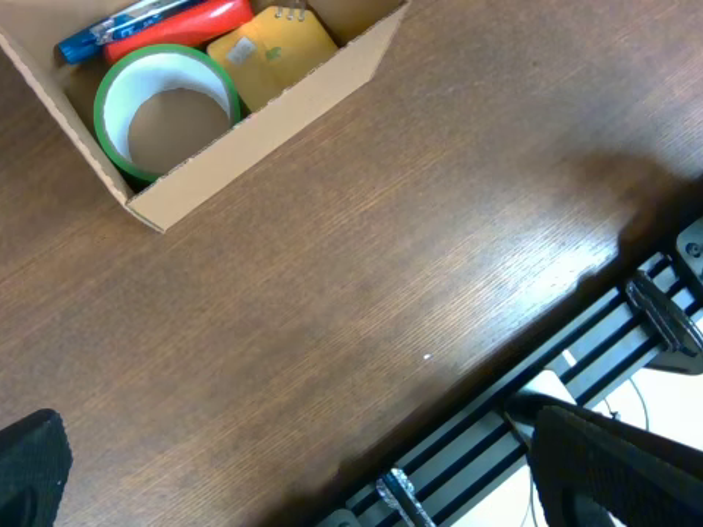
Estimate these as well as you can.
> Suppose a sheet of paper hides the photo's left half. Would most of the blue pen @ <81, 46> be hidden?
yes
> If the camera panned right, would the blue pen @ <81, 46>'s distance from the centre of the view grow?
yes
